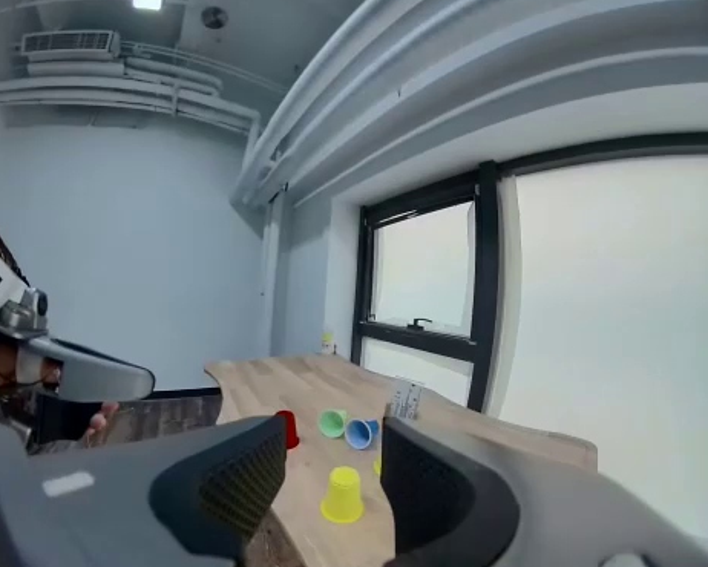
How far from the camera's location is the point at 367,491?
340mm

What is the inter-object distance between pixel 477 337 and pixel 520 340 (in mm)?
196

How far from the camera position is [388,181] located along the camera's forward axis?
4.277 ft

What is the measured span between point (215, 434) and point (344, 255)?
61.69 inches

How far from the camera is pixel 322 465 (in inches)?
15.99

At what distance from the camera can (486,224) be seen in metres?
0.97

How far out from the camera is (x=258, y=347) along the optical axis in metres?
1.90

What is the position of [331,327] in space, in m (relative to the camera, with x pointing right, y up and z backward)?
(-0.149, -0.297, -1.542)

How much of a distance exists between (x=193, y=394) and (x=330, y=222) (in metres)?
1.99

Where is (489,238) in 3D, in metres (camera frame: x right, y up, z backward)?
(0.604, 0.206, -0.961)

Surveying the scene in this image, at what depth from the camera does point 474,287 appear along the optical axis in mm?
1016

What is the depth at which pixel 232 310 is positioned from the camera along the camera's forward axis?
6.551 feet

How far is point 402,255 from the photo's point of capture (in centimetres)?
149.5

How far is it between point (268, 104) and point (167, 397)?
2991 mm

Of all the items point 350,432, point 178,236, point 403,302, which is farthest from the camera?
point 178,236

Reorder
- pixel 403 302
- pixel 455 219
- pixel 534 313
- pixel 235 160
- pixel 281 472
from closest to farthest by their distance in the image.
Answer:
pixel 281 472
pixel 534 313
pixel 455 219
pixel 403 302
pixel 235 160

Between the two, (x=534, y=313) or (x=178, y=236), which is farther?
(x=178, y=236)

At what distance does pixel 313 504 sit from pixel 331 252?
1.40 metres

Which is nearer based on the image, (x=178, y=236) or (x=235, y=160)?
(x=178, y=236)

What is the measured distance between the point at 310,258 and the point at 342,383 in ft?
3.54

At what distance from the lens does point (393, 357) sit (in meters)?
1.44

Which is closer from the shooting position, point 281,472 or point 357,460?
point 281,472

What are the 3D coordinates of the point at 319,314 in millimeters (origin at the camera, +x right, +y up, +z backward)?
(-237, -217, -1568)
